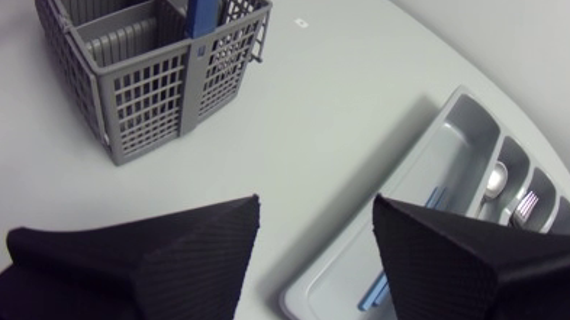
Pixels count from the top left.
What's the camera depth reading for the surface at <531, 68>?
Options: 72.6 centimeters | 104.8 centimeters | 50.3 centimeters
50.3 centimeters

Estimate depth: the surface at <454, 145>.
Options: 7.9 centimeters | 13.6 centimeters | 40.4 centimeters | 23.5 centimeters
40.4 centimeters

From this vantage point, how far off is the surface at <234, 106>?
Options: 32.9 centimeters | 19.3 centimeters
32.9 centimeters

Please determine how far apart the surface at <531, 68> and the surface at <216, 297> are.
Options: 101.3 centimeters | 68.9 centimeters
68.9 centimeters

